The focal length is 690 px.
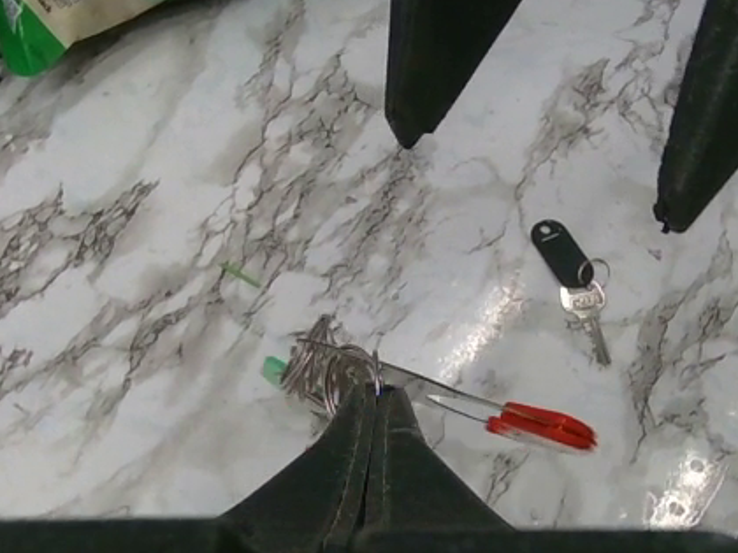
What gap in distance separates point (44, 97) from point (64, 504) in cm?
26.5

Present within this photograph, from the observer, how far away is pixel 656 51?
1.544 feet

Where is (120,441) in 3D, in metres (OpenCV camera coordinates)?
(-0.126, 0.084, 0.351)

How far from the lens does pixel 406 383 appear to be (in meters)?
0.36

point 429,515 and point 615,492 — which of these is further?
point 615,492

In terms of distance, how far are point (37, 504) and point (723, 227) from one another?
0.41m

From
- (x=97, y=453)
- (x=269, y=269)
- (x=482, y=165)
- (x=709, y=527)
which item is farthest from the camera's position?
(x=482, y=165)

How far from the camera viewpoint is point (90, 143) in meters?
0.44

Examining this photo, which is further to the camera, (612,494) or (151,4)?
(151,4)

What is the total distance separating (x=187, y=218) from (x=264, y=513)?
0.35 m

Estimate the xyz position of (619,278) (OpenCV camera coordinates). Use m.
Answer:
(0.144, 0.001, 0.388)

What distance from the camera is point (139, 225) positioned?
412 mm

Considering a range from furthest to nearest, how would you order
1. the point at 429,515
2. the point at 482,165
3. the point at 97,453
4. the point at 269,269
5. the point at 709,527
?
1. the point at 482,165
2. the point at 269,269
3. the point at 97,453
4. the point at 709,527
5. the point at 429,515

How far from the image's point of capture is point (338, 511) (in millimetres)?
81

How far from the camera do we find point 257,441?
349 millimetres

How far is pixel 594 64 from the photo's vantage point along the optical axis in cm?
46.6

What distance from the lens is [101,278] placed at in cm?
39.6

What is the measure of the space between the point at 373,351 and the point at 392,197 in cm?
10.1

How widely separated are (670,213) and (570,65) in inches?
15.13

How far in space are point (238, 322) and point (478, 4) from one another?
256mm

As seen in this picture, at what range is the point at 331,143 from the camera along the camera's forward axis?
1.438 ft

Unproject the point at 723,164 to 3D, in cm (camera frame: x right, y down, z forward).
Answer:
(5.9, -1.9, 11.2)

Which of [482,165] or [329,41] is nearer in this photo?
[482,165]
